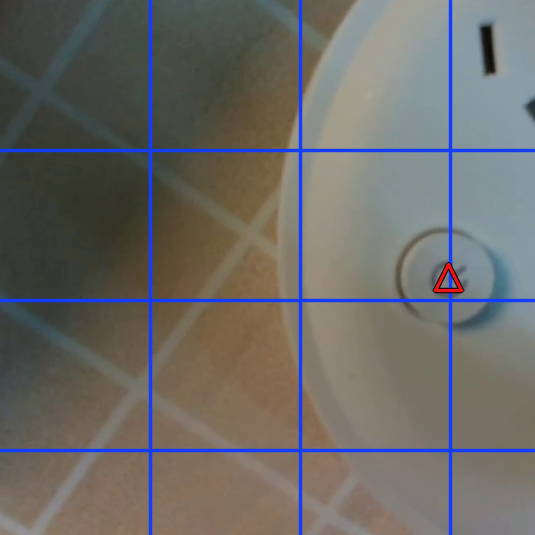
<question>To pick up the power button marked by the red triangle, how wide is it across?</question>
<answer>0.016 meters</answer>
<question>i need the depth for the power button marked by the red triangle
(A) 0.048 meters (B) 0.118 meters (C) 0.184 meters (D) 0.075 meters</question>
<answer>(B) 0.118 meters</answer>
